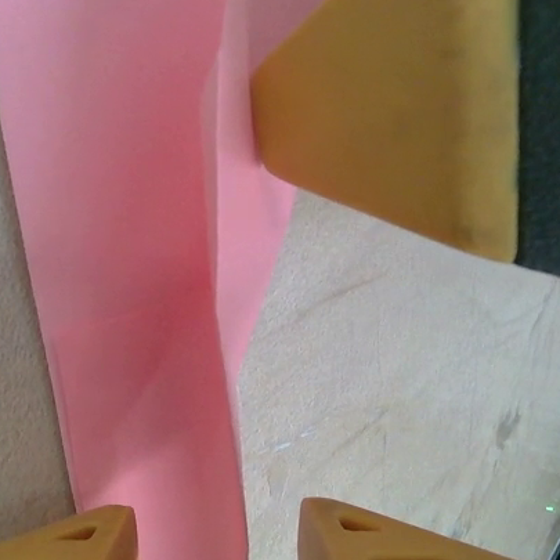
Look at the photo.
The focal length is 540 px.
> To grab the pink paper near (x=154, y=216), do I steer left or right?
Left
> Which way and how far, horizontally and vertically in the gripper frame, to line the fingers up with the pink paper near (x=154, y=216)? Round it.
Left 0.01 metres, up 0.05 metres
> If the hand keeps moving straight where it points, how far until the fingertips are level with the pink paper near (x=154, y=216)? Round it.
0.03 metres
